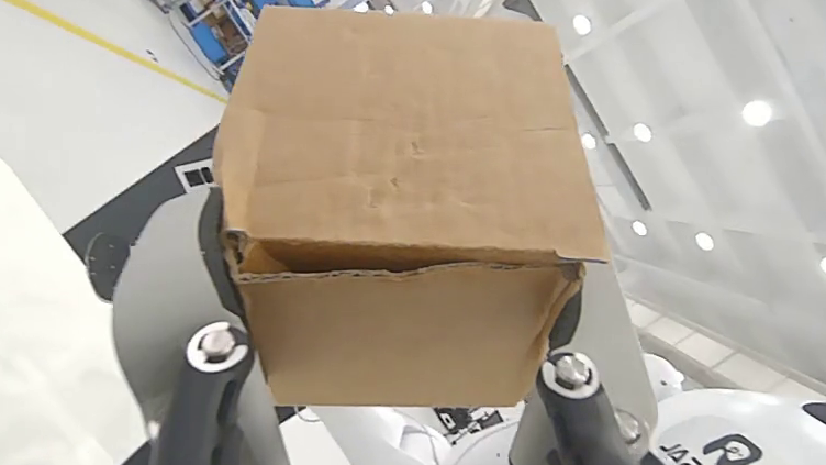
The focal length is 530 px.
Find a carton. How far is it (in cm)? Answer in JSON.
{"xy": [409, 188], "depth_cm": 10.6}
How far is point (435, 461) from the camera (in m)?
0.64
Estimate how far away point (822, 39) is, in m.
5.47
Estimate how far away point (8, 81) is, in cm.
224.8
